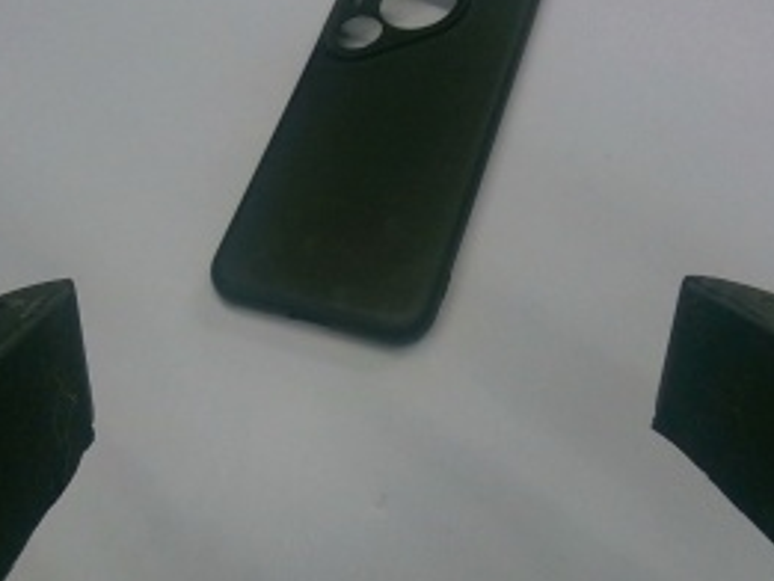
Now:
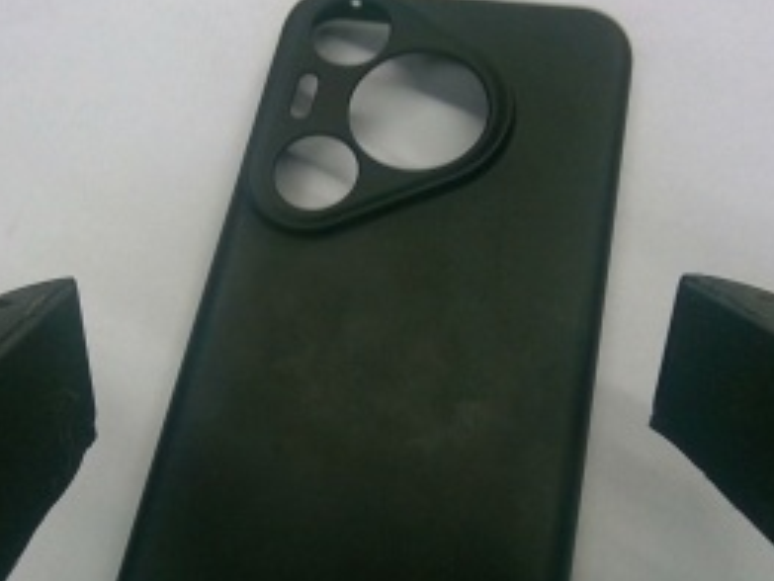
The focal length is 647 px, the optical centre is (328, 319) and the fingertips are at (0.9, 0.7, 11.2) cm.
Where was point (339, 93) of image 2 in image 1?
out of view
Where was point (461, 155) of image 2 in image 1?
[441, 26]
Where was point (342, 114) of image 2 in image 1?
[377, 5]
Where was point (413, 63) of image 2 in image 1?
out of view
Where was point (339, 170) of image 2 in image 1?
[371, 32]
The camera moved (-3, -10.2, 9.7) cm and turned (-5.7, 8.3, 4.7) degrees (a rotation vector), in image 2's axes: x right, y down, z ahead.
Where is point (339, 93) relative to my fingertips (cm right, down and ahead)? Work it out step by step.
Match in image 1: out of view, so can't triangulate
Depth: about 13.9 cm
Right of the camera = (x - centre x) * depth / focal length = (339 - 328) * 13.9 / 647 = 0.2 cm
Down from the camera = (y - centre y) * depth / focal length = (93 - 319) * 13.9 / 647 = -4.9 cm
Offset = (right, down, depth) - fingertips = (0.2, -4.9, 13.9) - (0.9, 0.7, 11.2) = (-0.7, -5.6, 2.7) cm
Is that point where the fingertips would close? no
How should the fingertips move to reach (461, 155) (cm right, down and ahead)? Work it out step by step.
Match in image 1: (441, 26)
Lens distortion: small
Without the rotation = (441, 26) rotated by (5.7, -8.3, -4.7) degrees = (322, -56)
Disparity in y = -56 - 155 = -211 px
Pixels from centre = -56 - 319 = -375 px
Depth = (focal length * move down - pixels from centre * move ahead) / disparity = (647 * (-10.2) - (-375) * 9.7) / (-211) = (-6599.4 - (-3637.5)) / (-211) = -2961.9 / (-211) = 14.0 cm
Right of the camera = (x - centre x) * depth / focal length = (461 - 328) * 14.0 / 647 = 2.9 cm
Down from the camera = (y - centre y) * depth / focal length = (155 - 319) * 14.0 / 647 = -3.5 cm
Offset = (right, down, depth) - fingertips = (2.9, -3.5, 14.0) - (0.9, 0.7, 11.2) = (2.0, -4.2, 2.8) cm
Is that point where the fingertips would close? no
